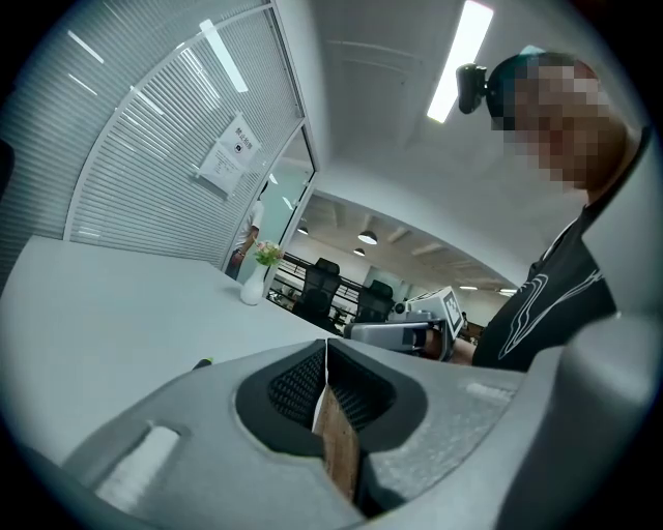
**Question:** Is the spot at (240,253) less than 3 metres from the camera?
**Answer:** yes

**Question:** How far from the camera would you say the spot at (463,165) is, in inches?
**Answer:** 84.8 inches

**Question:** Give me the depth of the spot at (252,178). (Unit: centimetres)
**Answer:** 114.4 centimetres

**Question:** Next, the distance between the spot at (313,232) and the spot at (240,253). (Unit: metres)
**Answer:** 3.758 metres

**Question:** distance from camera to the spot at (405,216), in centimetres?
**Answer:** 230.6 centimetres

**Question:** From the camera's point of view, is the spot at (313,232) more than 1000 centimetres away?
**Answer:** no

